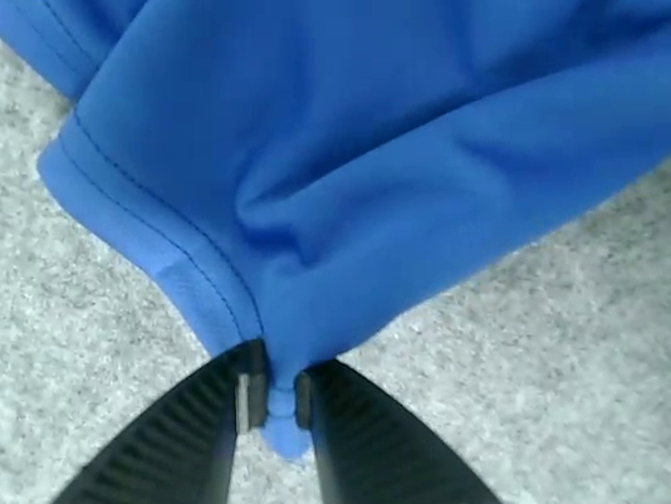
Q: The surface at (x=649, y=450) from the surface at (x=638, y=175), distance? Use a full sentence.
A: From the surface at (x=649, y=450) to the surface at (x=638, y=175) it is 9.5 centimeters.
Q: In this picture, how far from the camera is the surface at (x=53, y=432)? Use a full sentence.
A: Seen from the camera, the surface at (x=53, y=432) lies at a depth of 17.9 centimeters.
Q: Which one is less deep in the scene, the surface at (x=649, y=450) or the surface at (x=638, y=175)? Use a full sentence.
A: Comparing the surface at (x=649, y=450) and the surface at (x=638, y=175), the smaller distance from the camera belongs to the surface at (x=638, y=175).
